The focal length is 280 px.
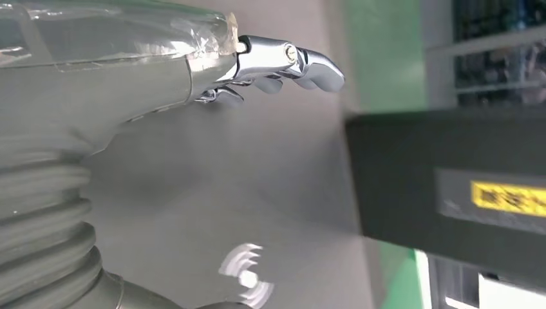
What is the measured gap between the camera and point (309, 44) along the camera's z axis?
26.2cm

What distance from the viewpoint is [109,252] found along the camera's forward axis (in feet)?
0.47
